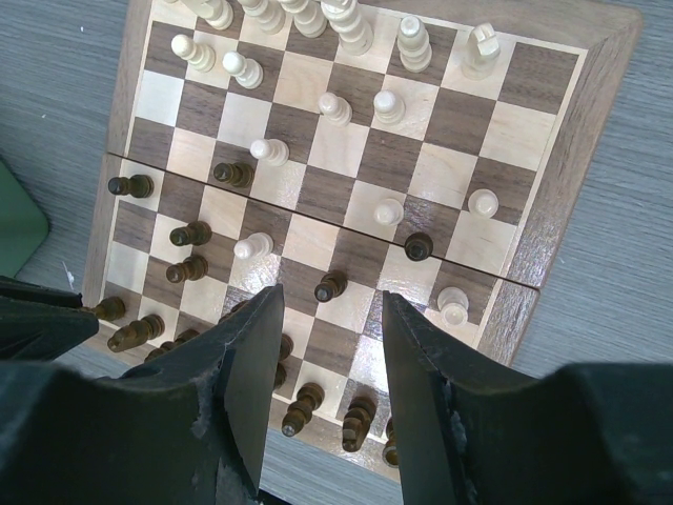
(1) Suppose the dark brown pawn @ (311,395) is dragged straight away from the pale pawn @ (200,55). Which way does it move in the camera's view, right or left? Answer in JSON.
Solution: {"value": "right"}
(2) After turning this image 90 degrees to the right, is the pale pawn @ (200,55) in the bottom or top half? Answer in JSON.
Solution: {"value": "top"}
